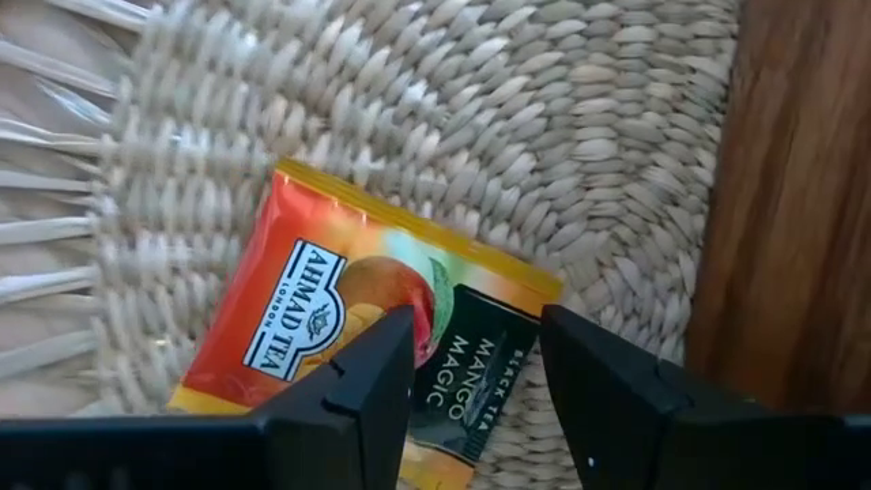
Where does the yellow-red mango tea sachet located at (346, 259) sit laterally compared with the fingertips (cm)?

left: 3.2

